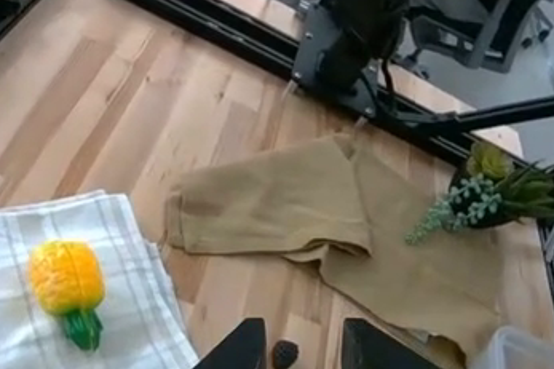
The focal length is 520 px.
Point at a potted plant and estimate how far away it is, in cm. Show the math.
Pixel: (497, 194)
Endpoints: (471, 148), (485, 227)
Span in pixels = √((485 - 471)² + (227 - 148)²) = 80 px
Real span ≈ 10.3 cm
Depth = focal length · real span / span in pixels = 520 · 10.3 / 80 = 67.0 cm
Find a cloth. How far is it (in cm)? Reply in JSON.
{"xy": [310, 203], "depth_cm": 57.5}
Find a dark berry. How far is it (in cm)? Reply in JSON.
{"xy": [284, 352], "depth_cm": 45.0}
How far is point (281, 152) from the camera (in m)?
0.594
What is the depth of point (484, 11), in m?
1.856
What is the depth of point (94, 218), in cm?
44.1
